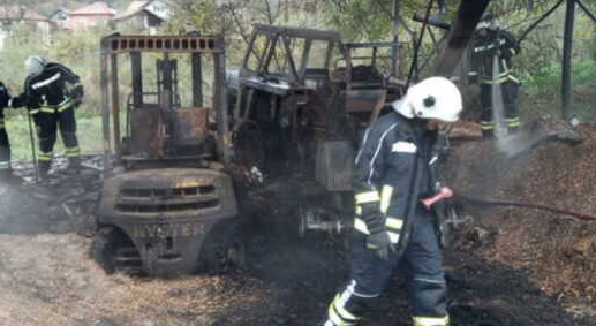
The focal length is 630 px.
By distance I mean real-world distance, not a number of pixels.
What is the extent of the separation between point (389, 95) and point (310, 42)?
189 centimetres

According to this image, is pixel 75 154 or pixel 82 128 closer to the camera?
pixel 75 154

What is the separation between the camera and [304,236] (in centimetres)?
702

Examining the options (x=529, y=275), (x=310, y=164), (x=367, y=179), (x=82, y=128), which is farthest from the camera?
(x=82, y=128)

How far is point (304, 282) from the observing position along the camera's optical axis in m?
6.02

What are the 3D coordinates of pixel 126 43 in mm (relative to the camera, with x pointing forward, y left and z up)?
(6086, 1676, 1169)

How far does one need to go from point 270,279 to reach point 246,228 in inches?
56.1

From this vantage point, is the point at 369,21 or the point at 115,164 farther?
the point at 369,21

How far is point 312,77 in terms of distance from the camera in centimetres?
877

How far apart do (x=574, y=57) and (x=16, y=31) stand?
2497 cm

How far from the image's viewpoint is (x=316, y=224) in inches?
268

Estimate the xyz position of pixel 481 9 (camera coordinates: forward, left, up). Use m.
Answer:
(6.09, -1.76, 1.47)

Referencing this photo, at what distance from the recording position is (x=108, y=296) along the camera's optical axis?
5.43 m

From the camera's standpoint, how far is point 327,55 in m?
8.98

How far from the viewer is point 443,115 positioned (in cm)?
422

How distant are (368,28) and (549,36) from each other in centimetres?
442

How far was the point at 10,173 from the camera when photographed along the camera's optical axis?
955 cm

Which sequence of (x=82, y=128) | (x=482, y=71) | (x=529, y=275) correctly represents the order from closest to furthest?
1. (x=529, y=275)
2. (x=482, y=71)
3. (x=82, y=128)

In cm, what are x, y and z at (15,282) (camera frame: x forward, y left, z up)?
(537, 242, -103)

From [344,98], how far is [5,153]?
18.2 feet

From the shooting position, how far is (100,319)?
4.96m

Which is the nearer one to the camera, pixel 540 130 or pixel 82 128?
pixel 540 130

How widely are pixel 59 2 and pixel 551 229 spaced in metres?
63.7
